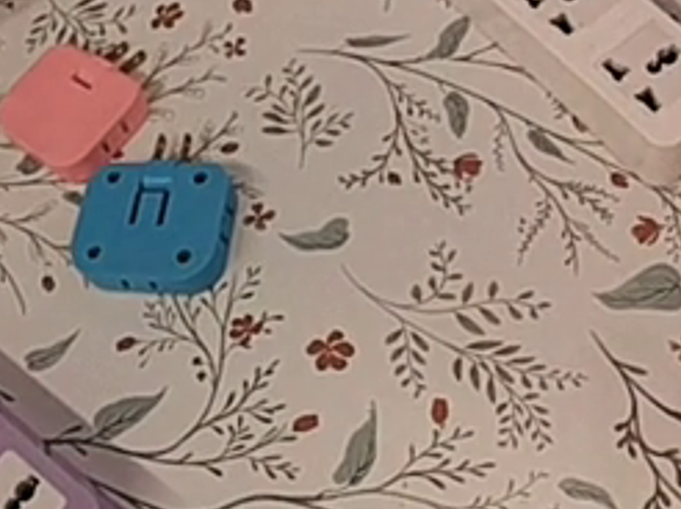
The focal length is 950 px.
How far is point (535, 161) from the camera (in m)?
0.36
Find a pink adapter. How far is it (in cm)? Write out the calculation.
Pixel: (73, 112)
Opposite edges: (38, 158), (109, 63)
Size in pixels = √((109 - 38)² + (158 - 63)²) = 119 px
Physical size ≈ 5.6 cm
Distance = focal length × physical size / size in pixels = 950 × 5.6 / 119 = 44.7 cm
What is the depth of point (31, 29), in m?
0.50
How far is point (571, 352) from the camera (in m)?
0.32
